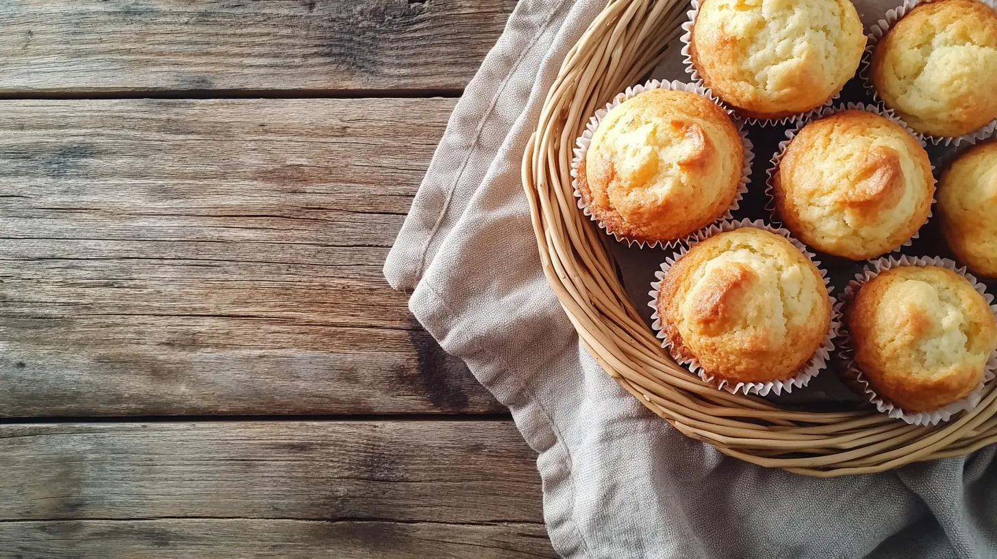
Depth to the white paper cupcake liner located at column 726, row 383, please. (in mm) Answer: 309 millimetres
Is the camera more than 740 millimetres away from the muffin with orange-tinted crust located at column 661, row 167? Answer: No
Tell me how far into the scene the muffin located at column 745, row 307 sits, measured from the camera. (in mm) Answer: 294 millimetres
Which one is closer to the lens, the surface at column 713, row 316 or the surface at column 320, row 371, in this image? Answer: The surface at column 713, row 316
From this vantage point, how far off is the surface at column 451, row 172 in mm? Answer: 397 millimetres
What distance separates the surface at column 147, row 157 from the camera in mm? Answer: 440 millimetres
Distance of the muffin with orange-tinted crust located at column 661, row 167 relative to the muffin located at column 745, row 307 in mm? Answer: 62 millimetres
